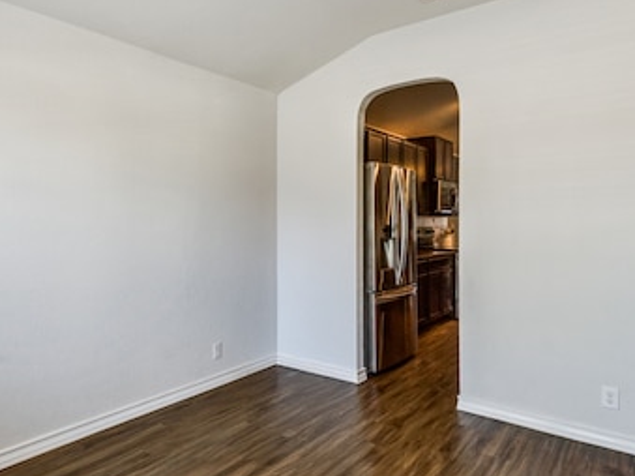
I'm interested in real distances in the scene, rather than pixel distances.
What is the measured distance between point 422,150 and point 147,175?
4.07 meters

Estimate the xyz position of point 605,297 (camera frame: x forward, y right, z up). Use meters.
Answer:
(3.31, 1.72, -0.35)

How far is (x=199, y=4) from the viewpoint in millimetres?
2923

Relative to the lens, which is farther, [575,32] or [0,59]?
[575,32]

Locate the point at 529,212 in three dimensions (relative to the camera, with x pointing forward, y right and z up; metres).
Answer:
(3.51, 1.38, 0.18)

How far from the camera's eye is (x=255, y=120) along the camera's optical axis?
171 inches

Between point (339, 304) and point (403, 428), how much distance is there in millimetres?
1208

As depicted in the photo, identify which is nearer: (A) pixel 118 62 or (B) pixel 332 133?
(A) pixel 118 62

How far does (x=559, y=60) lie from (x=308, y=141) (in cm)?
199

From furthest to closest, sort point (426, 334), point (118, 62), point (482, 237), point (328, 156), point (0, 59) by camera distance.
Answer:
point (426, 334), point (328, 156), point (482, 237), point (118, 62), point (0, 59)

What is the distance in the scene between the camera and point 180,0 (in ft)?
9.28

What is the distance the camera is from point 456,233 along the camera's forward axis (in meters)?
7.81

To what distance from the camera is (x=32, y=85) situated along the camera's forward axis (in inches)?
101

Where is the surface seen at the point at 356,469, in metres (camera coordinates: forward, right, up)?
(2.83, 0.19, -1.29)

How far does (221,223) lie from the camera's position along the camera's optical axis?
401 centimetres

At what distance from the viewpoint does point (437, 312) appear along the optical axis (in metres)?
6.54

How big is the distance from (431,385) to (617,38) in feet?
9.20

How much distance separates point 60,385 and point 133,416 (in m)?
0.65

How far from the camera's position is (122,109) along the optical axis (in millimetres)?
3117

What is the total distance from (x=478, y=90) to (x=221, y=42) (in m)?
1.90

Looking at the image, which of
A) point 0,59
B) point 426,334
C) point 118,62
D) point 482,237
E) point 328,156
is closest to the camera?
point 0,59

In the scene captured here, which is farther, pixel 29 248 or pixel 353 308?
pixel 353 308

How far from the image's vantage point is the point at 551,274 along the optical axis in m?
3.46
